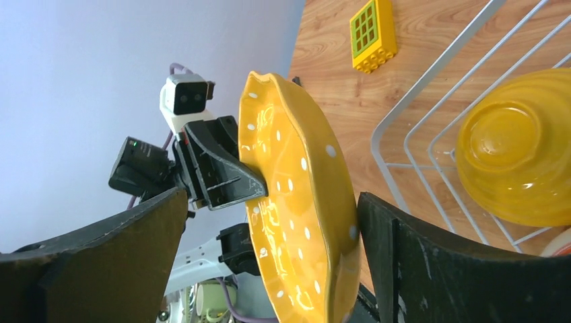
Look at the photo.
Query: Swinging the camera to the right, is the small yellow grid block at (374, 38) lost from view earlier or later than the middle of the current shot?
Result: later
Query: If the image gets a direction arrow showing which way the gripper must move to reach the small yellow grid block at (374, 38), does it point left or right?
Result: right
